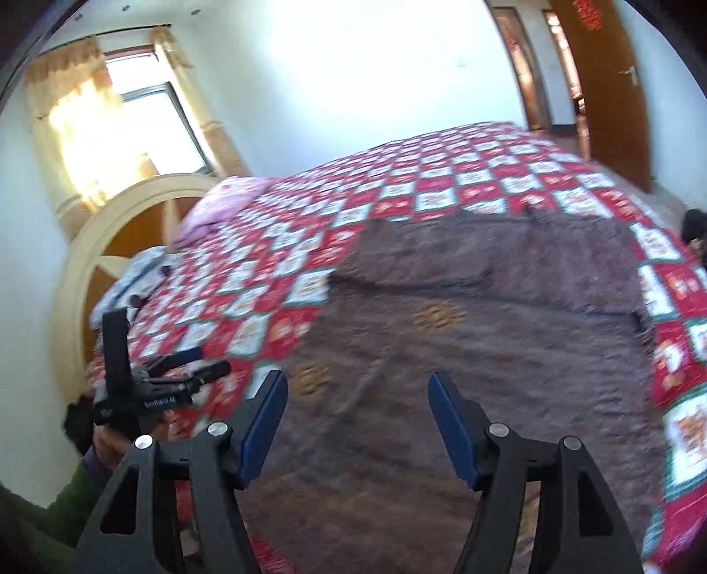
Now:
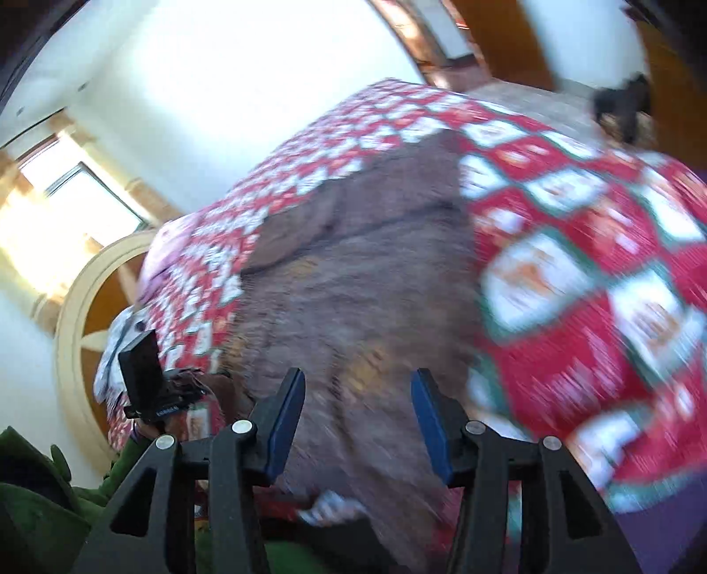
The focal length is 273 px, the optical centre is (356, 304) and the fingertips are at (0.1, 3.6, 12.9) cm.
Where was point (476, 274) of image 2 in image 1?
[656, 414]
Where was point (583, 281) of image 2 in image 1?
out of view
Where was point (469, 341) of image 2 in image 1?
[648, 491]
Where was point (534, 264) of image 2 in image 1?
[696, 420]
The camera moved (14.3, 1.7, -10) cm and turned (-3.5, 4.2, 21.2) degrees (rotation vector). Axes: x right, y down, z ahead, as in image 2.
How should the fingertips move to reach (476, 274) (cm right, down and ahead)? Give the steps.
Match in image 1: (656, 414)
Lens distortion: too large to triangulate
Depth ≈ 21.4 cm
Right of the camera ≈ 10.1 cm
Down from the camera ≈ -2.5 cm
From the fingertips = (right, down, depth) - fingertips = (10.1, -2.5, 21.4) - (0.1, 3.6, 12.9) = (10.0, -6.1, 8.5) cm
Between the fingers? no
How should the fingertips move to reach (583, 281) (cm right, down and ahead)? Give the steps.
Match in image 1: out of view, so can't triangulate
Depth ≈ 13.8 cm
Right of the camera ≈ 15.6 cm
Down from the camera ≈ -1.5 cm
From the fingertips = (right, down, depth) - fingertips = (15.6, -1.5, 13.8) - (0.1, 3.6, 12.9) = (15.5, -5.1, 0.9) cm
Between the fingers? no
